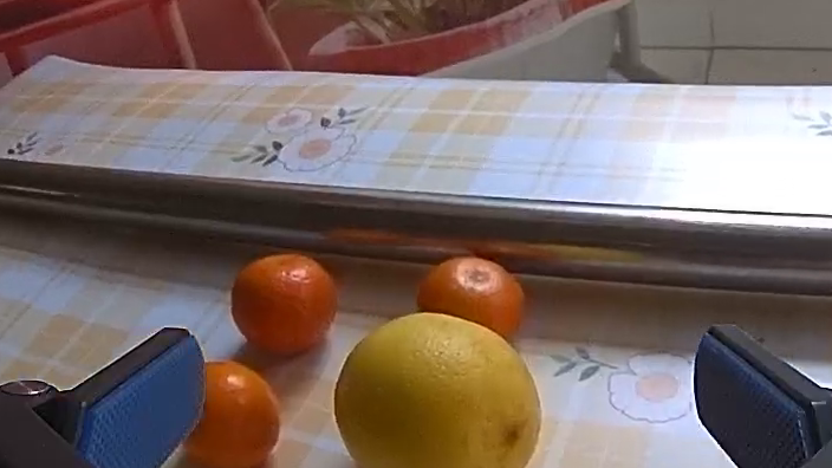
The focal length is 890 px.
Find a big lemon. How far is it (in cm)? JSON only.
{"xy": [439, 408], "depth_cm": 22.1}
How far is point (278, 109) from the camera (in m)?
0.49
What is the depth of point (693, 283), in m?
0.29
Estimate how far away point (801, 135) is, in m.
0.37
